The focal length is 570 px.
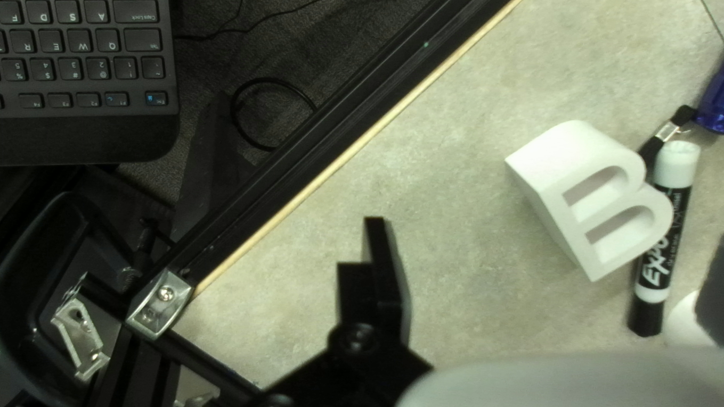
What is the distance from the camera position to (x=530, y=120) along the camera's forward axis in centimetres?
28.9

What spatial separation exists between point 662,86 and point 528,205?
83 millimetres

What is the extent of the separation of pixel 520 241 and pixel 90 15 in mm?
353

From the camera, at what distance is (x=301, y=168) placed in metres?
0.28

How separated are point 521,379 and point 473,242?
239 mm

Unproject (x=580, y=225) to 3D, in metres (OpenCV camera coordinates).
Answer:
(0.099, 0.011, 0.272)

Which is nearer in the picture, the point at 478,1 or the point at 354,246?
the point at 478,1

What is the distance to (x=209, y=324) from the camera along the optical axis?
31.0cm

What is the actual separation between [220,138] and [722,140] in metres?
0.80

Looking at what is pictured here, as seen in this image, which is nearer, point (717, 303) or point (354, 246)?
point (717, 303)

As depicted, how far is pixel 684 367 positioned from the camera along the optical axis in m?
0.08

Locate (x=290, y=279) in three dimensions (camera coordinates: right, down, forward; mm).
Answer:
(-39, 41, 306)

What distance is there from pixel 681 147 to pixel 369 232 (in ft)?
0.73

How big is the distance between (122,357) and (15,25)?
0.936 feet

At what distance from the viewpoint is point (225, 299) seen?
0.30 meters

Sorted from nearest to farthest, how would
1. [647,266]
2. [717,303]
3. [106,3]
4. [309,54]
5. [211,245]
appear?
[717,303] < [211,245] < [647,266] < [106,3] < [309,54]

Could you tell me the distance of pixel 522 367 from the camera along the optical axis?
82mm

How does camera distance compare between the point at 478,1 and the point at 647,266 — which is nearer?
the point at 478,1

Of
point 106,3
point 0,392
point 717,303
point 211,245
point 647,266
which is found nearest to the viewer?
point 717,303

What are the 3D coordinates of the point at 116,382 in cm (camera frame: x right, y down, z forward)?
(-12.0, 8.8, 26.6)

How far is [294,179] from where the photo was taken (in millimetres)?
285

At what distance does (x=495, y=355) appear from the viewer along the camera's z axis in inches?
14.06

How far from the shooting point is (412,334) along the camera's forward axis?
1.110 feet
